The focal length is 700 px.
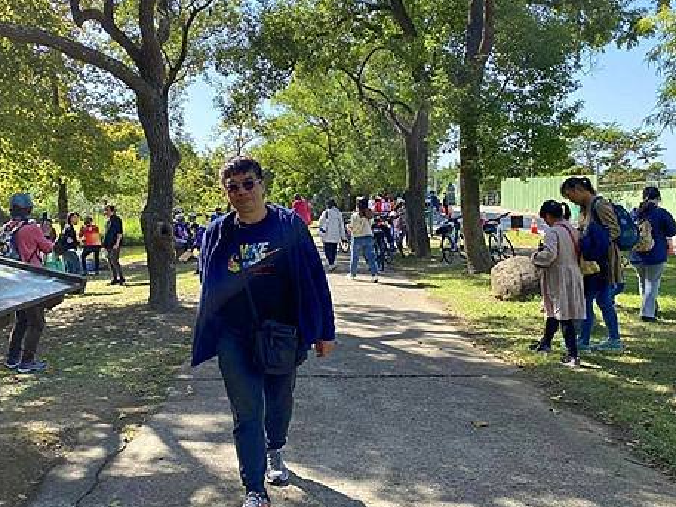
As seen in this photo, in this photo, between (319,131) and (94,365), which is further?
(319,131)

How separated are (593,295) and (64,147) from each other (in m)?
13.9

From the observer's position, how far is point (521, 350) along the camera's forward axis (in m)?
7.53

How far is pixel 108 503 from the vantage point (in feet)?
12.7

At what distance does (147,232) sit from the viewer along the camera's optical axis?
10.7 m

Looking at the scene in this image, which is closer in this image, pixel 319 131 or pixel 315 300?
pixel 315 300

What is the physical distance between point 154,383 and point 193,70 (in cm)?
1507

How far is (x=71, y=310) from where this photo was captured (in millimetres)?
12164

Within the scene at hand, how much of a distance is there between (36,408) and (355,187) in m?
39.1

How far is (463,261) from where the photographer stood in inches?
699

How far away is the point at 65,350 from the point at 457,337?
4663mm

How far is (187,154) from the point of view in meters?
43.2

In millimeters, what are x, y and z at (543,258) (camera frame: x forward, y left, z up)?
(6742, -1975, -49)

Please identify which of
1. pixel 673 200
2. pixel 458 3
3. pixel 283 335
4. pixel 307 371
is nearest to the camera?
pixel 283 335

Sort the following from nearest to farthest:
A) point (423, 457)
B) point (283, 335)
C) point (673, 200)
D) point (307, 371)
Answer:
point (283, 335) → point (423, 457) → point (307, 371) → point (673, 200)

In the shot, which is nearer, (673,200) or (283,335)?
(283,335)

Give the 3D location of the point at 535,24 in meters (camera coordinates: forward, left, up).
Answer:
(13.81, -3.94, 4.56)

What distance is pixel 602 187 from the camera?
37.6m

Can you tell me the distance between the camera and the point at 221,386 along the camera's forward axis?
631 centimetres

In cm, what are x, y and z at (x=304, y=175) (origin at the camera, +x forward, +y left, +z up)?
(4781, 228, 533)

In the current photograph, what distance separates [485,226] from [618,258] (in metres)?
9.13

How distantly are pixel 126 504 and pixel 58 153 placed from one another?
586 inches

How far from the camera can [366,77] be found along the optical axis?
2617 centimetres
